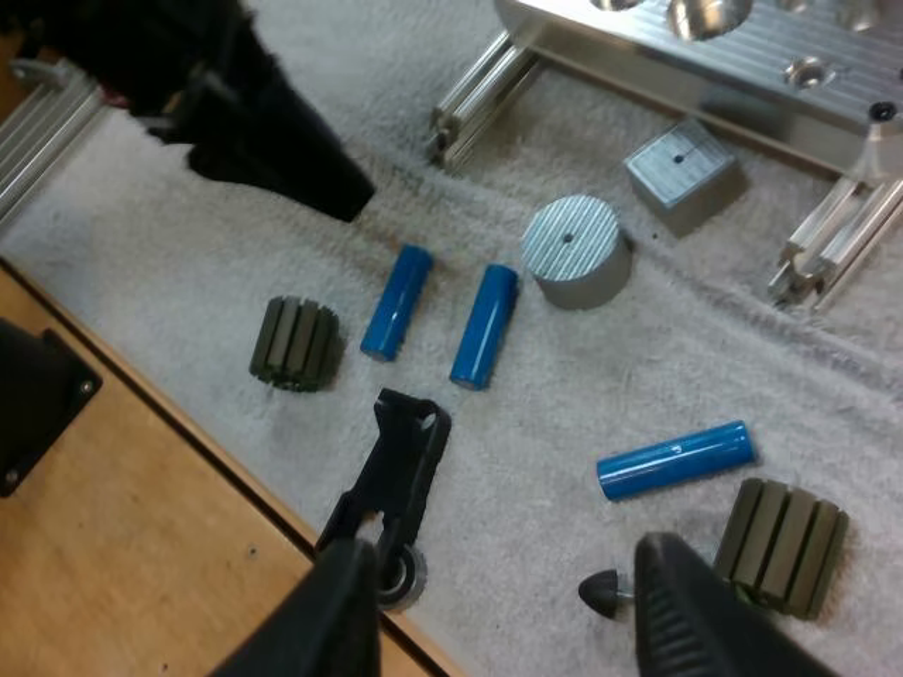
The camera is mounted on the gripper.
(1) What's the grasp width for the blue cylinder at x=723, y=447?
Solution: I'd estimate 18 mm.
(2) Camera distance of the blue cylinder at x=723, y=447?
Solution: I'd estimate 357 mm.
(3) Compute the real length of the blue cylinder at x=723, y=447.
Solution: Estimated 64 mm.
